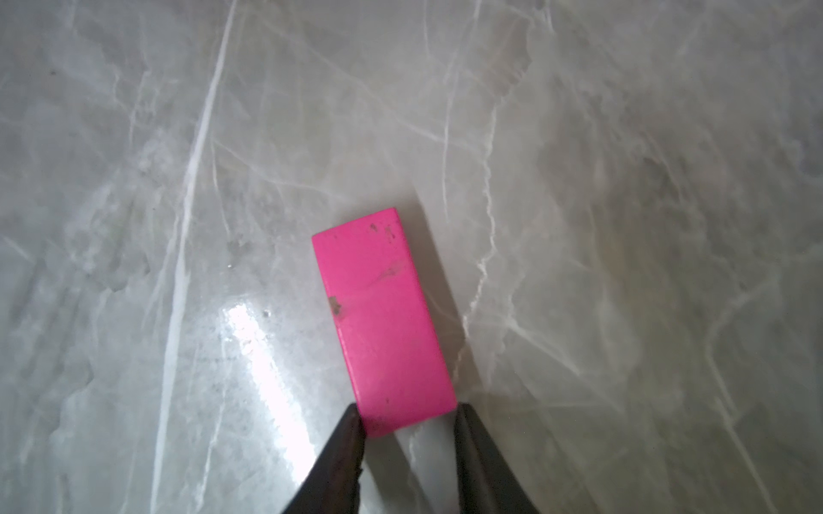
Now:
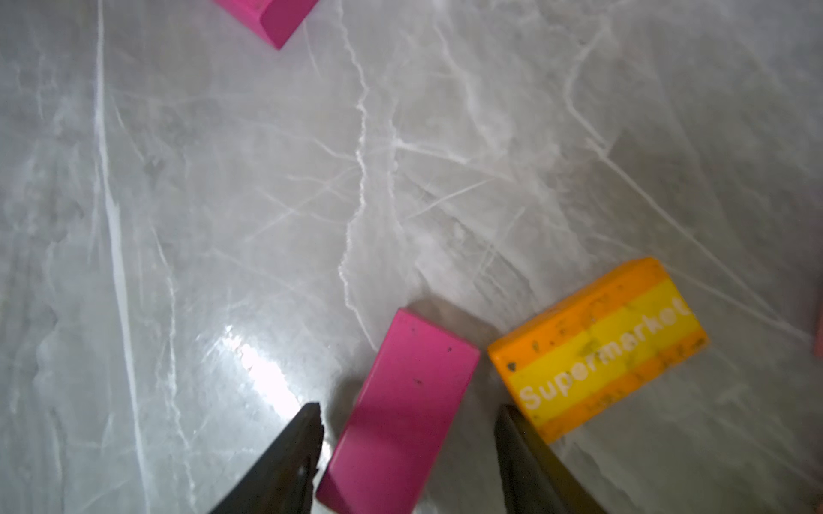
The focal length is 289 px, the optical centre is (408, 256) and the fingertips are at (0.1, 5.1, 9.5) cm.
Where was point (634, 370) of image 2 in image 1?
out of view
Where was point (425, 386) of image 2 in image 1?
out of view
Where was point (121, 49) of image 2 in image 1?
[236, 97]
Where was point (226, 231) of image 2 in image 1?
[300, 351]
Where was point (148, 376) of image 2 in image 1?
[175, 478]
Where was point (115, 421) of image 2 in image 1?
[128, 513]
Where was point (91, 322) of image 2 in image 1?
[128, 396]
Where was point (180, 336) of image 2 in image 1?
[220, 448]
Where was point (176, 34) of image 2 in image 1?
[301, 103]
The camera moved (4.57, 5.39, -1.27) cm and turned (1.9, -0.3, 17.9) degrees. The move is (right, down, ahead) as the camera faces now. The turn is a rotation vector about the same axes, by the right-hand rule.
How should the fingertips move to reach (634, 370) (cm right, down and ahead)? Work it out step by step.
Match in image 1: out of view, so can't triangulate
Depth by eye ≈ 8.6 cm
Right of the camera ≈ 6.8 cm
Down from the camera ≈ 3.2 cm
From the fingertips = (right, down, depth) - fingertips = (6.8, 3.2, 8.6) - (0.1, 5.1, 9.5) = (6.7, -1.9, -0.9) cm
Between the fingers? no
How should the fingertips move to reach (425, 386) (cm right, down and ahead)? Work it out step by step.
Match in image 1: out of view, so can't triangulate
Depth by eye ≈ 8.8 cm
Right of the camera ≈ 0.5 cm
Down from the camera ≈ 3.7 cm
From the fingertips = (right, down, depth) - fingertips = (0.5, 3.7, 8.8) - (0.1, 5.1, 9.5) = (0.4, -1.4, -0.7) cm
Between the fingers? maybe
